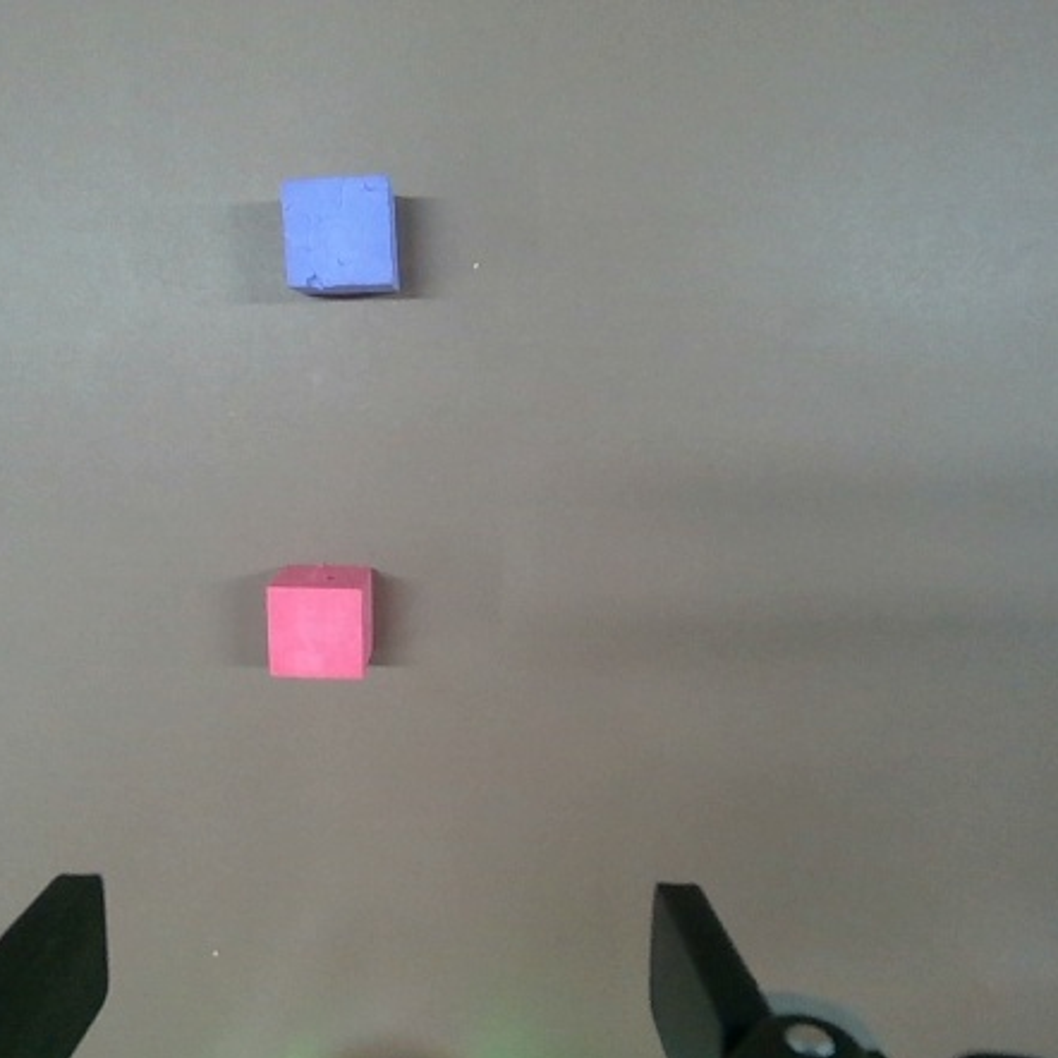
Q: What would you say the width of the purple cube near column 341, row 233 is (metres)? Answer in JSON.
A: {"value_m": 0.06}
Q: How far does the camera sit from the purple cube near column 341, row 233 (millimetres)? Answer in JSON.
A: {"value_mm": 524}
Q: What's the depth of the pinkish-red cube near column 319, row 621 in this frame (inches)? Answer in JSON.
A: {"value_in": 23}
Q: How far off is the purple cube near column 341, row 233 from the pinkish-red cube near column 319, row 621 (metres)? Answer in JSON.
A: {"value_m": 0.23}
